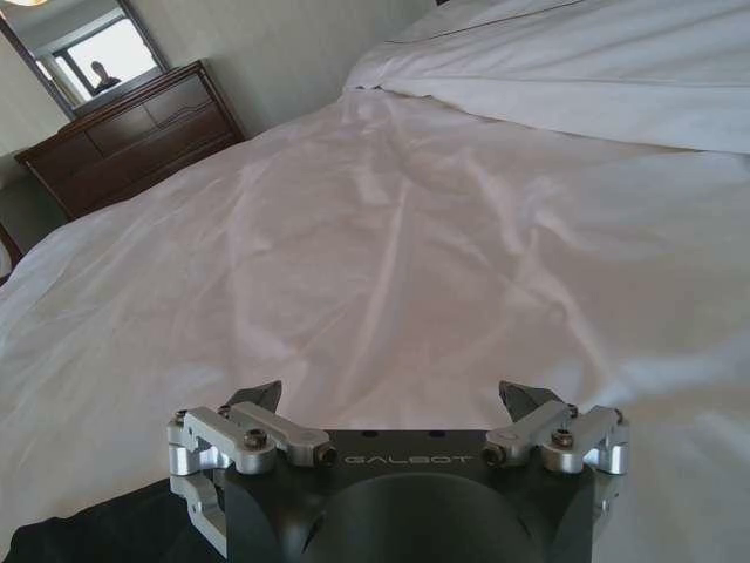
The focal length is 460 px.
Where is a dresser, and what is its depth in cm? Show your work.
Position in the image: (172, 122)
Edge pixels: (46, 187), (221, 97)
Size in pixels = √((221 − 46)² + (187 − 97)²) = 197 px
Actual size ≈ 110.9 cm
Depth = focal length × actual size ÷ size in pixels = 460 × 110.9 ÷ 197 = 259.0 cm
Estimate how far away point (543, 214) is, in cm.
39.5
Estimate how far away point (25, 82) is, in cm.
269.9
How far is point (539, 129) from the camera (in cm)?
54.5
